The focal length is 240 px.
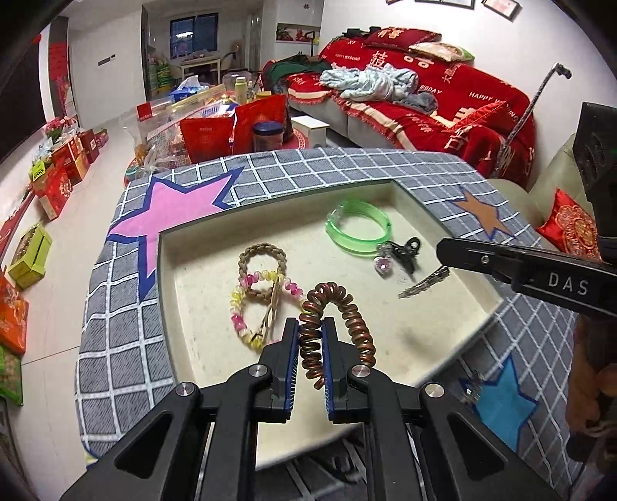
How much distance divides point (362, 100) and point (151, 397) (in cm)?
162.5

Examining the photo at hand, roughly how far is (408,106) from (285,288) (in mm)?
1572

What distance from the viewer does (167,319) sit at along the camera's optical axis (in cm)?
15.1

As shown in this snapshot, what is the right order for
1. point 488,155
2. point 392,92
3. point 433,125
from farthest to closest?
point 392,92 → point 433,125 → point 488,155

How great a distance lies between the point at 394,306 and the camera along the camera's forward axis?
0.205 metres

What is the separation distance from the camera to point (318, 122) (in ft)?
5.026

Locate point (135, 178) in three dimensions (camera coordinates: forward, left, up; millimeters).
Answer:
(564, 553, 269)

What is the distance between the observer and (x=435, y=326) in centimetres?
19.6

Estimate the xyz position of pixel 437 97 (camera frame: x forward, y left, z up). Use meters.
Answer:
(1.191, -0.890, 1.169)

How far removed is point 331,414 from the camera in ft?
0.220

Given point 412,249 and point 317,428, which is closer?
point 317,428

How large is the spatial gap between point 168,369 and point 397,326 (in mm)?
195

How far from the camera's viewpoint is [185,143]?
56.8 centimetres

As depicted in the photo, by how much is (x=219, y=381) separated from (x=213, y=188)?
259 millimetres

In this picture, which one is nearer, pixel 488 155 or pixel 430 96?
pixel 488 155

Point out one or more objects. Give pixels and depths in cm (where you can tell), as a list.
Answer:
- blue star (506,406)
- cream tray (424,339): 18.6 cm
- red sofa (444,96): 115.8 cm
- brown spiral hair tie (339,328)

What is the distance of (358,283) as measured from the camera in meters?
0.218

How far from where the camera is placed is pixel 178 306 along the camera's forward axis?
18.6 centimetres
